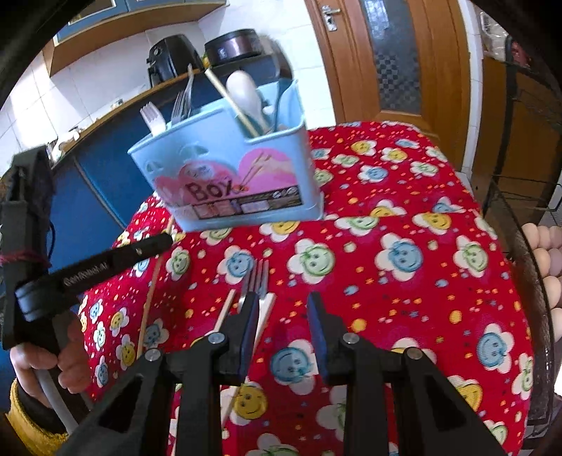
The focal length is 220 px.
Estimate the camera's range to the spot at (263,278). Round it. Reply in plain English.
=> That's 18 cm.
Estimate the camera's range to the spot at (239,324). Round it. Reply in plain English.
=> That's 9 cm.
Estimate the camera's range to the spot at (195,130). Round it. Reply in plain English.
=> That's 15 cm.
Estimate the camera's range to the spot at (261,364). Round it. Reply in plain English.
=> That's 14 cm.
